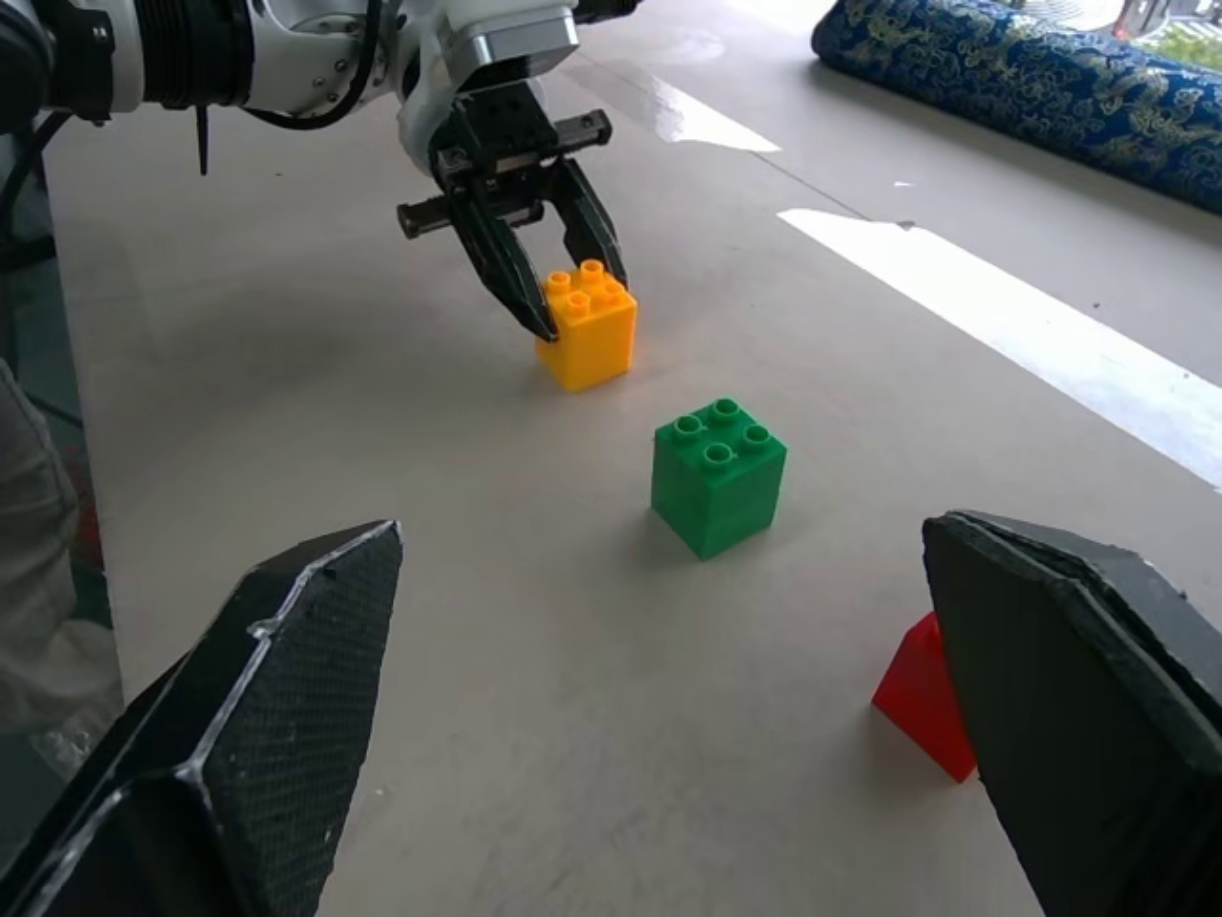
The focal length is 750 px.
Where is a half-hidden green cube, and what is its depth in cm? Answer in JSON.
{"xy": [718, 463], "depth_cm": 22.1}
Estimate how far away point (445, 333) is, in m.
0.328
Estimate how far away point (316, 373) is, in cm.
31.1
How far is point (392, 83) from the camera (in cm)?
31.0
